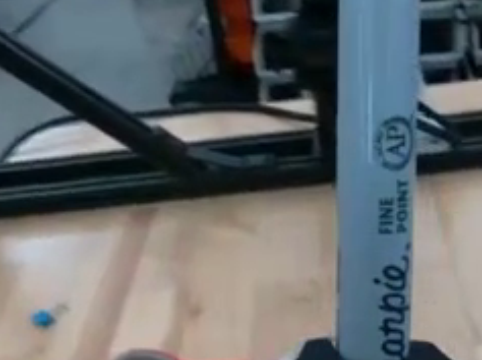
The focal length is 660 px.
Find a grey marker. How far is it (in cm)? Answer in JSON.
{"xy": [375, 192], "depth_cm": 9.3}
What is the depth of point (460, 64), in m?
2.128
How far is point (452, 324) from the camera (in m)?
0.415
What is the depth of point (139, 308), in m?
0.464
